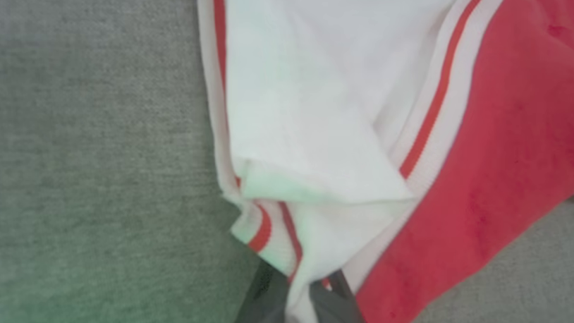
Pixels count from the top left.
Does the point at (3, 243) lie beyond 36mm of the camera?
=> yes
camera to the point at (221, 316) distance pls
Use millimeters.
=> roughly 83mm
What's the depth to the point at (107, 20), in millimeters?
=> roughly 97mm
